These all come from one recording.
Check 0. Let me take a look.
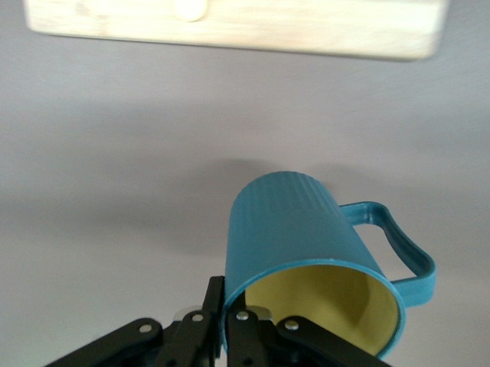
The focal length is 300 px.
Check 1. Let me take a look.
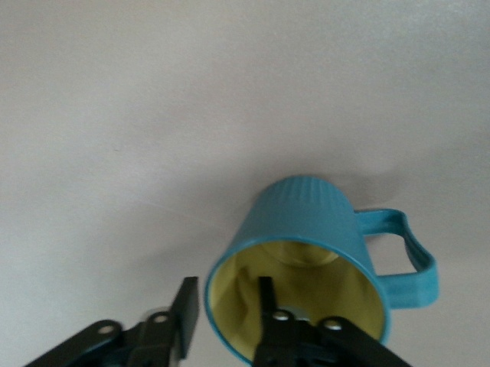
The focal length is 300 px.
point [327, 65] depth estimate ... 7.2 inches.
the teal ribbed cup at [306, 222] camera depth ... 5.5 inches.
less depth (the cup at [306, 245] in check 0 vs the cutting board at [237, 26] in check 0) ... The cup.
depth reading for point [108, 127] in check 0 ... 11.1 inches.
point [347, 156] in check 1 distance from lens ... 7.8 inches.
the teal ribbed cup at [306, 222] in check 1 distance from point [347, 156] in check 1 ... 3.1 inches.
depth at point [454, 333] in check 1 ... 8.7 inches.
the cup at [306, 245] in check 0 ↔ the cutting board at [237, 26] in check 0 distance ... 7.3 inches.
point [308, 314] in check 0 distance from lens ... 7.3 inches.
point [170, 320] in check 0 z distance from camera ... 13.7 inches.
